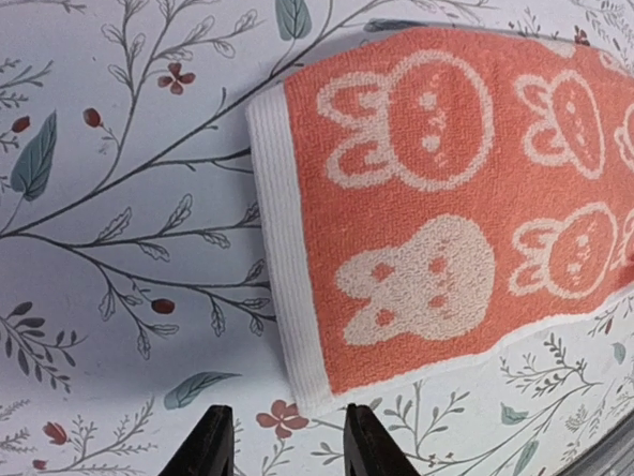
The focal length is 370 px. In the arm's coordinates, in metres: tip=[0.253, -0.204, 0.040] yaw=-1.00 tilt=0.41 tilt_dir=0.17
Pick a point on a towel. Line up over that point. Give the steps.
Towel: pixel (444, 170)
Where the gripper would land: (273, 369)
Offset right in the picture ≈ 0.060 m
Offset up in the picture ≈ 0.072 m
Picture right, in the arm's axes = (cos(yaw), sin(yaw)) = (cos(-1.00), sin(-1.00)) = (0.540, -0.841)
Picture up, in the arm's axes = (-sin(yaw), cos(yaw)) = (0.841, 0.540)
Move = offset right × picture right + offset up × picture up = 0.060 × (0.540, -0.841) + 0.072 × (0.841, 0.540) = (0.093, -0.012) m
Target = tip + move = (0.253, -0.204) + (0.093, -0.012) = (0.346, -0.216) m
Distance to move = √(0.093² + (-0.012)²) = 0.094 m
Lined up before moving (within 0.02 m)? 0.094 ≥ 0.02, so no
